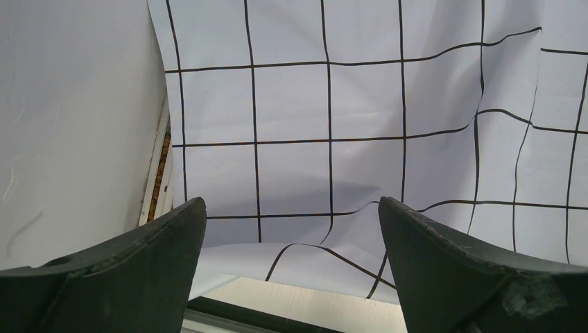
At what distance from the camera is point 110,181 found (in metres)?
0.316

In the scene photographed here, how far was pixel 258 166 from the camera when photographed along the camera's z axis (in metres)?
0.329

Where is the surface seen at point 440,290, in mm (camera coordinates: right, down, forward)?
(43, 36, 87)

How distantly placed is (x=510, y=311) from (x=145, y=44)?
0.360 m

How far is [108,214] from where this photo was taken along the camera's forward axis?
1.070 ft

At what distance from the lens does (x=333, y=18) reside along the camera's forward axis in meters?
0.317

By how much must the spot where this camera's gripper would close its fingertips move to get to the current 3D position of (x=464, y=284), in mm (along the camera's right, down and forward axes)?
(44, 12, -75)

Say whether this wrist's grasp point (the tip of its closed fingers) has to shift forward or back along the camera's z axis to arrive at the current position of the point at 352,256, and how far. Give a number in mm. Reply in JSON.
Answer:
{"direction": "forward", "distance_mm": 143}

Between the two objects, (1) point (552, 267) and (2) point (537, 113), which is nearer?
(1) point (552, 267)

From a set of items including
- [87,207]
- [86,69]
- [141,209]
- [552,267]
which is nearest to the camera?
[552,267]

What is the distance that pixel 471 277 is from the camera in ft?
0.235

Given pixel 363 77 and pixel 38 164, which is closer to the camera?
pixel 38 164

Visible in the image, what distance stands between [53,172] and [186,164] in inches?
4.73

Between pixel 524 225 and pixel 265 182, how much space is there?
29.5cm

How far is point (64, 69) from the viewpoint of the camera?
0.751 feet

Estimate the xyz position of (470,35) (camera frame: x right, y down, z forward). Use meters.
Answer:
(0.186, -0.140, 0.313)

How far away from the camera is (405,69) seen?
320 millimetres

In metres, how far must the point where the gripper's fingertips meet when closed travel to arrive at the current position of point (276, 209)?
0.186

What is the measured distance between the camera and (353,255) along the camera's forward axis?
292 mm

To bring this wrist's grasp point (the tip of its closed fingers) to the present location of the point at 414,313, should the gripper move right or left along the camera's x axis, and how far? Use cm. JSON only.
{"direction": "right", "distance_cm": 4.4}

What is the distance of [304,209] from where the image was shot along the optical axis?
33.3cm

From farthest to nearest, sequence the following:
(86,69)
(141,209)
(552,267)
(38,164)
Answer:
(141,209) → (86,69) → (38,164) → (552,267)

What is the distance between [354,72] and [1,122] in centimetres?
29.6

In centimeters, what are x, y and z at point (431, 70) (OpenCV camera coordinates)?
(14.6, -10.4, 31.8)

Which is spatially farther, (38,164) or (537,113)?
(537,113)

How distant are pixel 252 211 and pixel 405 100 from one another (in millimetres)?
208

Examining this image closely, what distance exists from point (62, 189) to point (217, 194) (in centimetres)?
13.9
